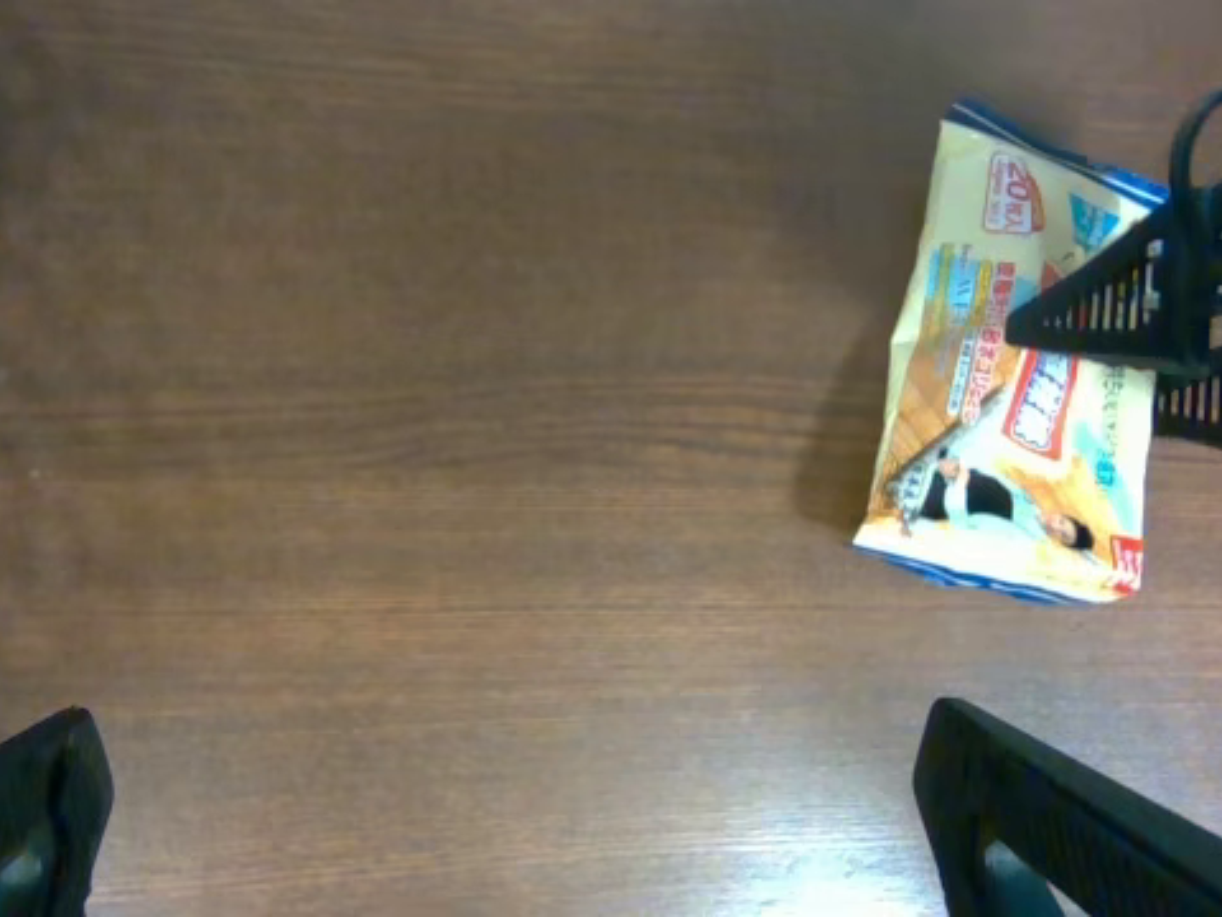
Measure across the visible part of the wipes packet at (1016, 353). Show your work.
Actual span ≈ 11.7 cm
Endpoints: (893, 331), (1151, 378)
Span in the image = √((1151 - 893)² + (378 - 331)²) = 262 px
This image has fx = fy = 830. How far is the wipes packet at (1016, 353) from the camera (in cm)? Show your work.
Depth = focal length × actual span / span in the image = 830 × 11.7 / 262 = 37.1 cm
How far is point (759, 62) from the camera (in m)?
0.42
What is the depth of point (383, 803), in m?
0.34
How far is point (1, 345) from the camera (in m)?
0.35
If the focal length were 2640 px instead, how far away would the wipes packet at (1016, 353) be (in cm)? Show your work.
Depth = focal length × actual span / span in the image = 2640 × 11.7 / 262 = 117.9 cm
